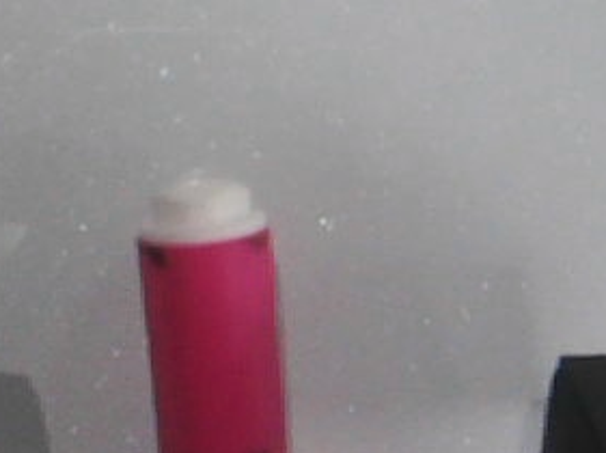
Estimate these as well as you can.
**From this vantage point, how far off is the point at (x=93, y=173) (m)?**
I'd say 0.133 metres.

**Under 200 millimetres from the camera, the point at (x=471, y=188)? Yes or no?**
yes

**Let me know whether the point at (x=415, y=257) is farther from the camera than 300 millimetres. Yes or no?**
no

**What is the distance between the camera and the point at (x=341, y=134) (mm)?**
134 millimetres, roughly.

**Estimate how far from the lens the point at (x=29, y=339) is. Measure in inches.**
Approximately 5.3 inches.

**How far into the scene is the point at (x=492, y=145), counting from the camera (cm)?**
13.5 centimetres, roughly.

